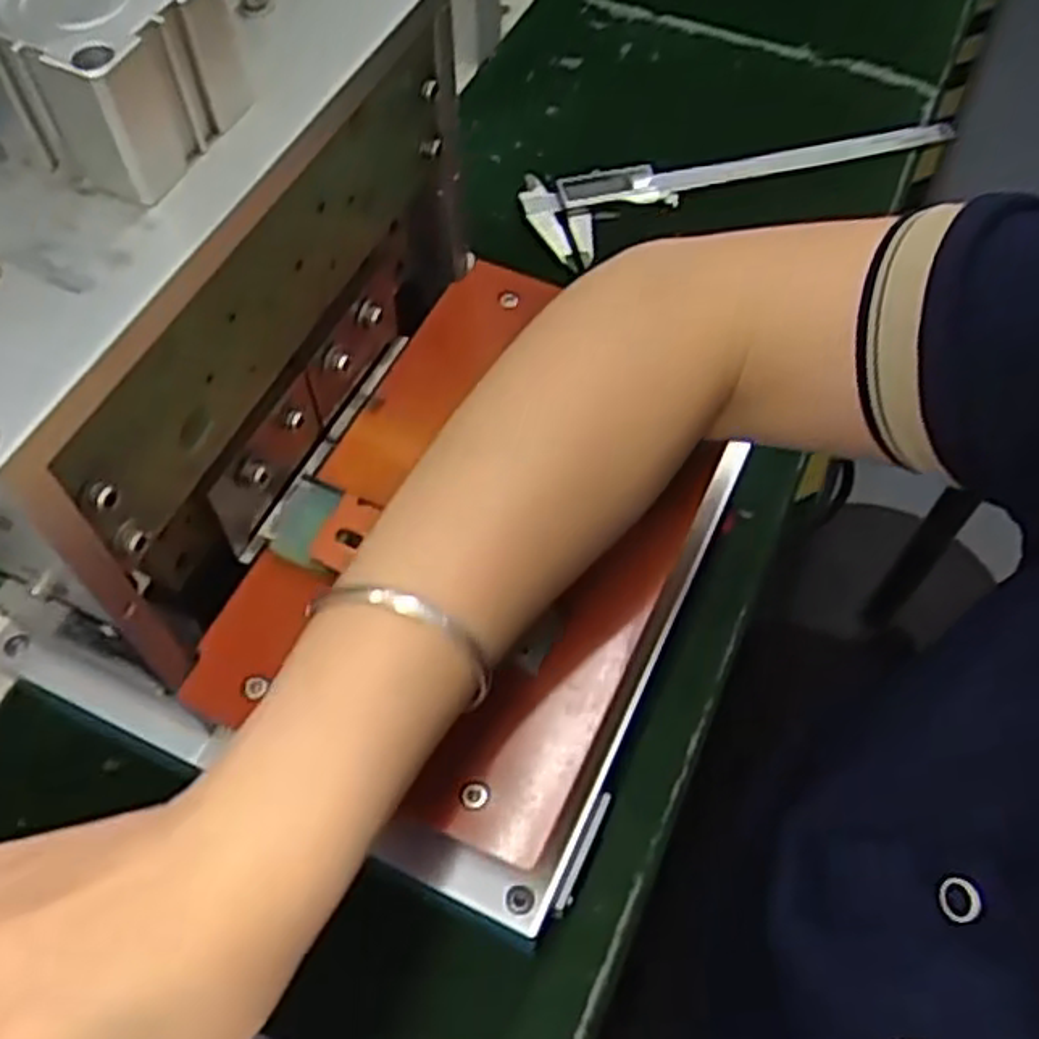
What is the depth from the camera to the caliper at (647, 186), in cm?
63.1
